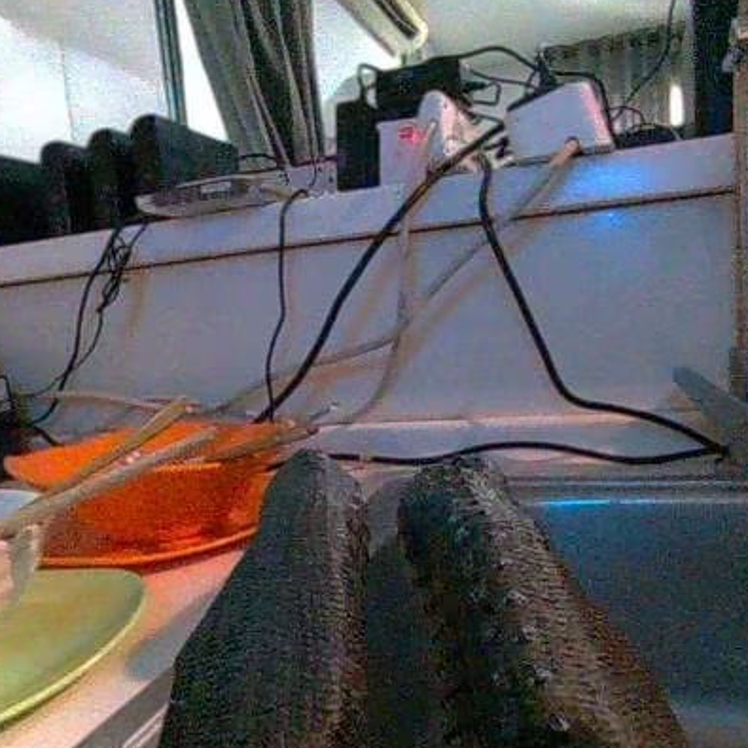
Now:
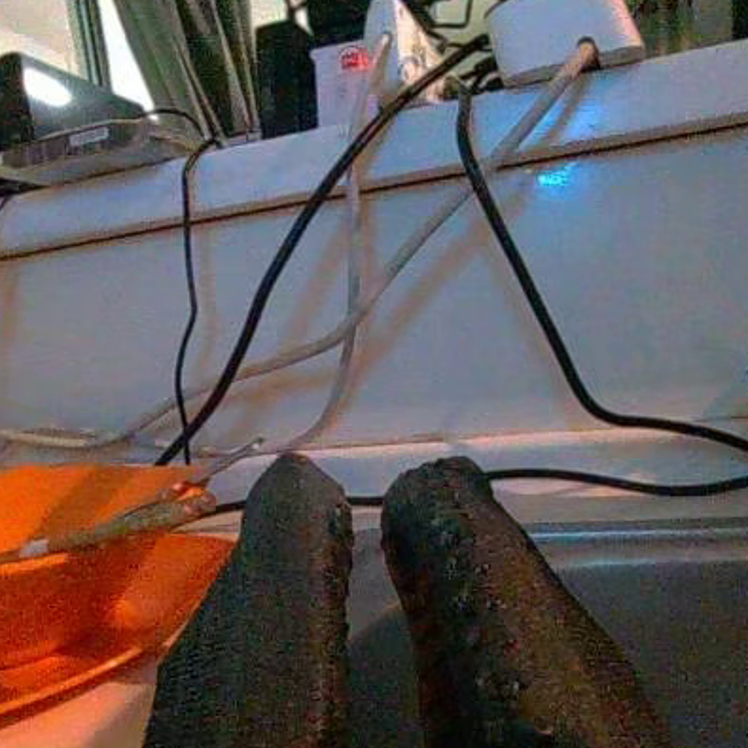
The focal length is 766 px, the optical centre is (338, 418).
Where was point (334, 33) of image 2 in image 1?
[394, 111]
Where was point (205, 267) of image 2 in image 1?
[292, 280]
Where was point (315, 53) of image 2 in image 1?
[380, 125]
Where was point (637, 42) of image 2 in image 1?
[608, 141]
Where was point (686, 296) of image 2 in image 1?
[640, 318]
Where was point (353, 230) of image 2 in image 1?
[403, 259]
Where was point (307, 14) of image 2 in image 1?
[375, 95]
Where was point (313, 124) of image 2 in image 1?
[376, 177]
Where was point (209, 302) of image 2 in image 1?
[293, 308]
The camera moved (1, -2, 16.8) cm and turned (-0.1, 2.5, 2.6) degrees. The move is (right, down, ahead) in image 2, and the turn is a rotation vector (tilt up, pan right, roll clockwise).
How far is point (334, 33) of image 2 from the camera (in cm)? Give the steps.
Same point in image 1: (394, 111)
Lens distortion: small
Without the rotation = (394, 111) rotated by (0.1, -2.5, -2.6) degrees = (347, 109)
Shift in y = 109 - 33 = 76 px
Pixels from centre = 109 - 418 = -309 px
Depth = (focal length * move down - pixels from centre * move ahead) / shift = (766 * (-2) - (-309) * 16.8) / 76 = (-1532 - (-5191.2)) / 76 = 3659.2 / 76 = 48.1 cm
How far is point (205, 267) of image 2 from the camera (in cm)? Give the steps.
Same point in image 1: (292, 280)
Lens distortion: small
Without the rotation = (292, 280) rotated by (0.1, -2.5, -2.6) degrees = (252, 281)
Shift in x = 252 - 205 = 47 px
Pixels from centre = 252 - 338 = -86 px
Depth = (focal length * move right - pixels from centre * move ahead) / shift = (766 * 1 - (-86) * 16.8) / 47 = (766 - (-1444.8)) / 47 = 2210.8 / 47 = 47.0 cm
